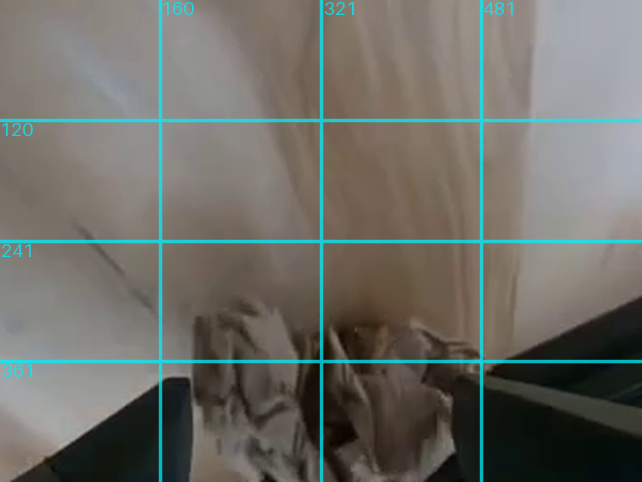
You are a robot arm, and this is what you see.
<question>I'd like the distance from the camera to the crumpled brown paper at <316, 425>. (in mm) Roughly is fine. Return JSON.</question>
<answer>{"value_mm": 112}</answer>
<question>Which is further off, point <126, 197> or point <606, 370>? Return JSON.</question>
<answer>{"value": "point <606, 370>"}</answer>
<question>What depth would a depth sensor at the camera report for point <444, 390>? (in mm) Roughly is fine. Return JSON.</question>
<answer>{"value_mm": 120}</answer>
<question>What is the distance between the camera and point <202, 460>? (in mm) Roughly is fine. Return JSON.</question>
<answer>{"value_mm": 145}</answer>
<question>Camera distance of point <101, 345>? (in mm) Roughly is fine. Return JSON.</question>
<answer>{"value_mm": 109}</answer>
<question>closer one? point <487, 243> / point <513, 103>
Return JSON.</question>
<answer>{"value": "point <513, 103>"}</answer>
